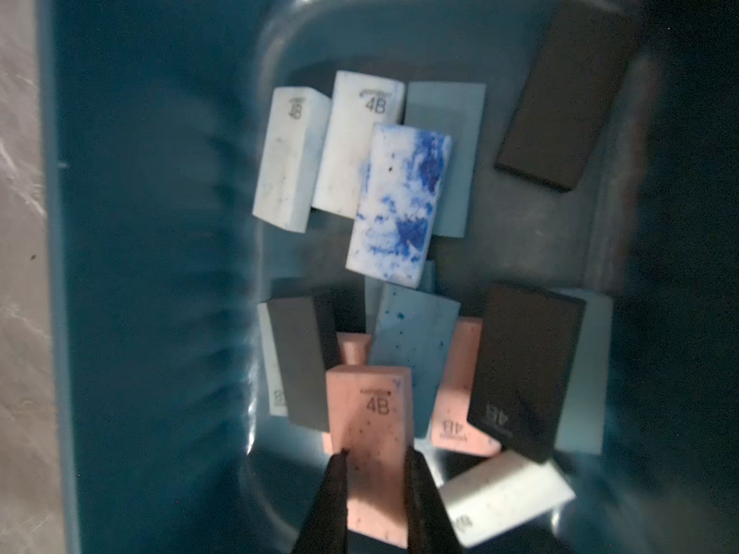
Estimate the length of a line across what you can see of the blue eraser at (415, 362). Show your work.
True span ≈ 2.5 cm
Edges: (370, 351), (443, 370)
Span in the image = √((443 - 370)² + (370 - 351)²) = 75 px
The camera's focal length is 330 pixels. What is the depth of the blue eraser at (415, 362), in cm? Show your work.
Depth = focal length · true span / span in the image = 330 · 2.5 / 75 = 11.0 cm
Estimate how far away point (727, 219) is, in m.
0.072
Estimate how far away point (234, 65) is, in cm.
11.7
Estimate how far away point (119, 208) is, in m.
0.091
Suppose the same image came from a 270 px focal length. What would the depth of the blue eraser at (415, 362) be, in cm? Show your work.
Depth = focal length · true span / span in the image = 270 · 2.5 / 75 = 9.0 cm
